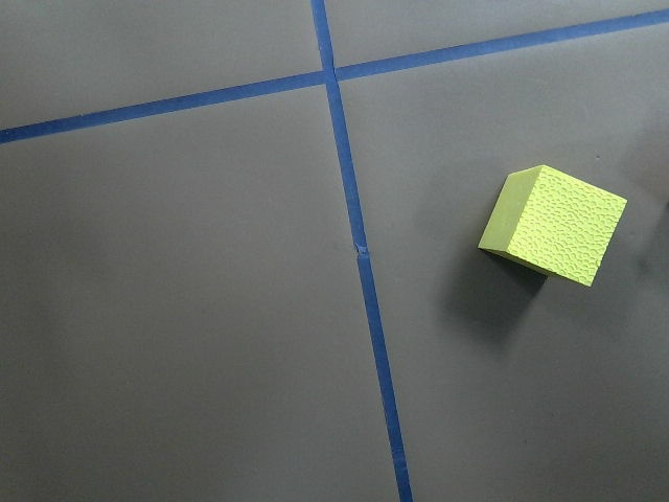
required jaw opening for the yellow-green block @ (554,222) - 8.0 cm
